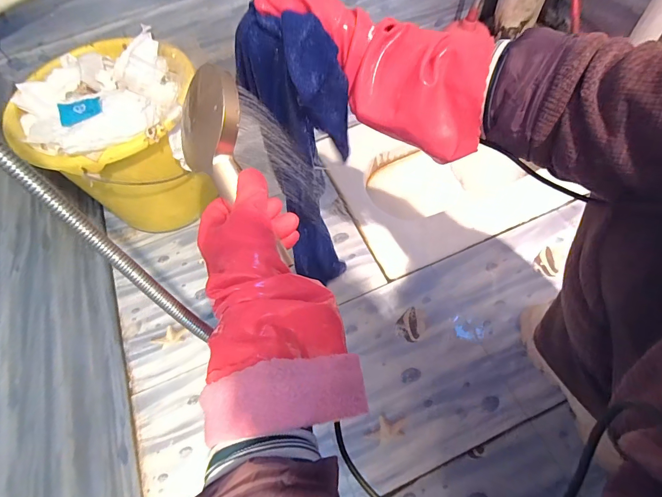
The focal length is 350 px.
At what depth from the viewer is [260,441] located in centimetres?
21.2

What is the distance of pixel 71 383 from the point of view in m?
0.501

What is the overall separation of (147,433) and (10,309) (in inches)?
11.09

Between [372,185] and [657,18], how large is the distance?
0.645 meters

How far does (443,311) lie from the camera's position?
646mm

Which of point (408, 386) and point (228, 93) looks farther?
point (408, 386)

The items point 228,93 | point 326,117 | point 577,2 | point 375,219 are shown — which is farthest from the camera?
point 577,2

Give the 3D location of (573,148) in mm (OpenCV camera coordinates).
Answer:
(194, -79, 277)

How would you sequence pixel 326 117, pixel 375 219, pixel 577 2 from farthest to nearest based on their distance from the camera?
pixel 577 2 → pixel 375 219 → pixel 326 117

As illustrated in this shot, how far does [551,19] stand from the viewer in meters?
0.955

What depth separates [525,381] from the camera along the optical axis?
57.7 cm

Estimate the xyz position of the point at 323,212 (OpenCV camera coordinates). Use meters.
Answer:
(-0.017, -0.080, 0.779)

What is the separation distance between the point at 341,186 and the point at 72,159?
1.573 feet

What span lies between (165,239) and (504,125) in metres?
0.688

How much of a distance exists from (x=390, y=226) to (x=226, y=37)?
55.0 centimetres

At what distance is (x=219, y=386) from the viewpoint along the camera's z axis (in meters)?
0.230

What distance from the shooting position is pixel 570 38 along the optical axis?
0.937 ft

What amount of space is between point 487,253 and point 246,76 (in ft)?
1.770

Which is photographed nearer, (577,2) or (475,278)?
(475,278)

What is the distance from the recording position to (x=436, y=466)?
0.532m

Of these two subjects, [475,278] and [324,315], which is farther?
[475,278]

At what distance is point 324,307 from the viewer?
28.5 cm

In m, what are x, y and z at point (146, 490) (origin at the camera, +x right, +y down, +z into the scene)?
(-0.284, 0.374, 0.542)
